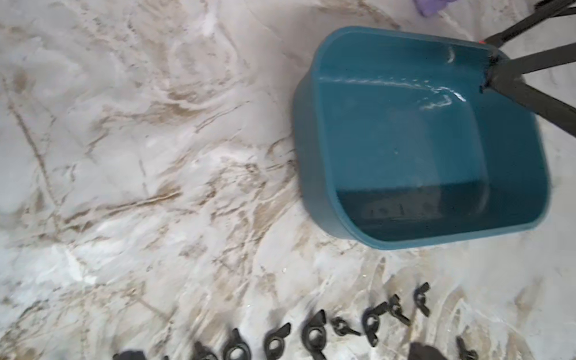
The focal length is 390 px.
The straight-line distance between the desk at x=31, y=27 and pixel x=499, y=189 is 43.2 cm.
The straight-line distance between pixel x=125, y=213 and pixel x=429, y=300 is 26.9 cm.
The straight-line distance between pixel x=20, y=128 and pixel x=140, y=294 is 12.9 cm.
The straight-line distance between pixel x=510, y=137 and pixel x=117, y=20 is 37.3 cm.
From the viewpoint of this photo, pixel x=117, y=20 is 28.5 cm away.
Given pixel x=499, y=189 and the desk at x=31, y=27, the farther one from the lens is pixel x=499, y=189.
